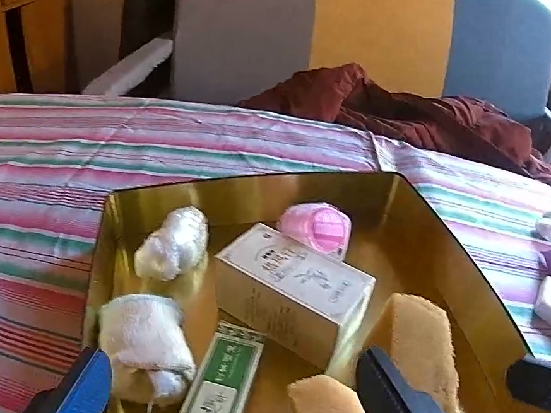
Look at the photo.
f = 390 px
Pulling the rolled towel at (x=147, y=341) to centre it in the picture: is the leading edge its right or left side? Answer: right
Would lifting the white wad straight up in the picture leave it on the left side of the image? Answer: yes
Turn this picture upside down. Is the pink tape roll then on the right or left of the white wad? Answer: left
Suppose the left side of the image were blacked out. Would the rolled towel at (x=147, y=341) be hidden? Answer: yes
